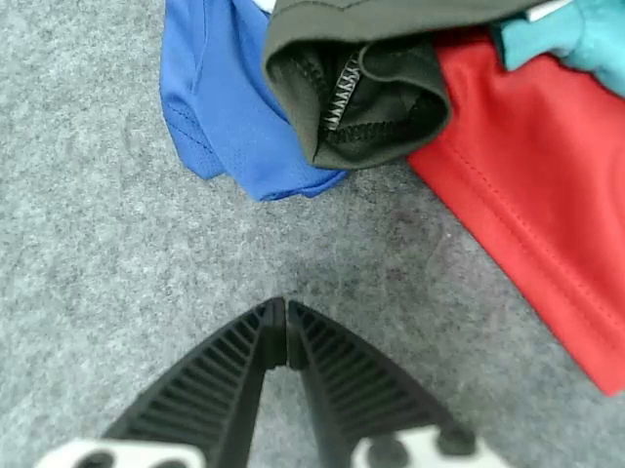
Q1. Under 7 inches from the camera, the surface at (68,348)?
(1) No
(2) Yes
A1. 2

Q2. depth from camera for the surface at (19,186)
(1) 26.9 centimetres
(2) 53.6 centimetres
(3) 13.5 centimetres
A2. 3

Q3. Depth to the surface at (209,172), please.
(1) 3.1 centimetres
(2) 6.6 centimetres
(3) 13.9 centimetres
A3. 3

